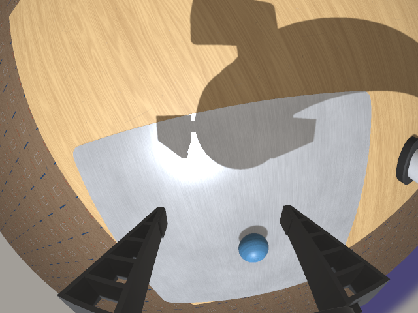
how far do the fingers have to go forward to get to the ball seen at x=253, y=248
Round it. 2 inches
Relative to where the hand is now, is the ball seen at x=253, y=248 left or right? right
